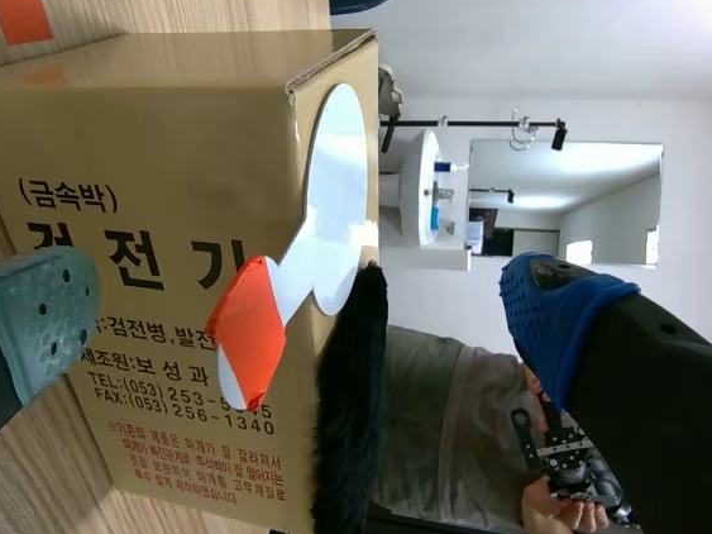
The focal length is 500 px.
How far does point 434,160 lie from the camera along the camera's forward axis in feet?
7.17

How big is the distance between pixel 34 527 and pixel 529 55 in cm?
198.6

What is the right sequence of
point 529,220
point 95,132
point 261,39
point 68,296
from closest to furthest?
point 68,296 < point 95,132 < point 261,39 < point 529,220

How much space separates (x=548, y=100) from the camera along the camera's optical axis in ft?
7.12

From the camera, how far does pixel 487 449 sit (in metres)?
0.85

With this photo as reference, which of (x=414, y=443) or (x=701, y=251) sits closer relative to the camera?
(x=414, y=443)

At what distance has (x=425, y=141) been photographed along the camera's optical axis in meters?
2.02

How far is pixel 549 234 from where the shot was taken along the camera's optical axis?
2.36 metres

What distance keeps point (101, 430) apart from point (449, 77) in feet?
6.87

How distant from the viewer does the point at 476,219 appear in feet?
7.87

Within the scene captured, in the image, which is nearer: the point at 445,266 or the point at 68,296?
the point at 68,296

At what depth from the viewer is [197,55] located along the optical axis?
151mm

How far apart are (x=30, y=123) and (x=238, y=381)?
0.10 metres

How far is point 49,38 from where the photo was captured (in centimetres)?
17.0

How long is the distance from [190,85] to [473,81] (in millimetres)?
2156

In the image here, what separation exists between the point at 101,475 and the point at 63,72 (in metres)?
0.17

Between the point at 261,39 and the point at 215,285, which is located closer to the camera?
the point at 215,285

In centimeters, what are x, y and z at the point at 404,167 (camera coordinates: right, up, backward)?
(20.5, 42.6, -212.0)

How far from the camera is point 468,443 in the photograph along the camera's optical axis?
2.846 ft

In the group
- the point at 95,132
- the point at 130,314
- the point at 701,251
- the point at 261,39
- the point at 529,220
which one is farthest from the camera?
the point at 529,220

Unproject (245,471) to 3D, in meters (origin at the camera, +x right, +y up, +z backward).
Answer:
(-0.040, -0.075, -0.182)

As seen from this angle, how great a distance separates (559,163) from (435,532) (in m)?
1.91

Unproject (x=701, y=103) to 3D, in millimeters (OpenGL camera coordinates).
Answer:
(1414, 671, -2014)
